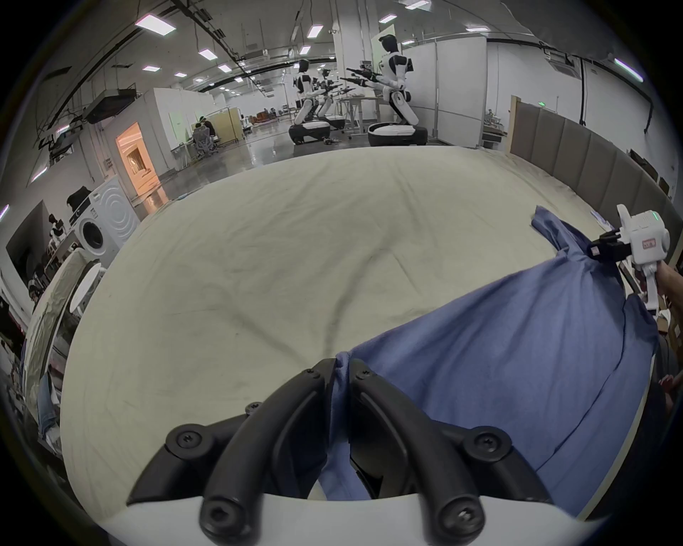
Input: whats closer to the camera point <226, 193> or point <202, 348>
[A] point <202, 348>
[B] point <226, 193>
Output: A
Input: distance camera point <202, 260>
[A] 55.0 centimetres
[B] 30.3 centimetres
Output: B
Input: Between point <434, 132> and point <475, 361>, which is nearer the lens?
[A] point <434, 132>
[B] point <475, 361>
Output: B
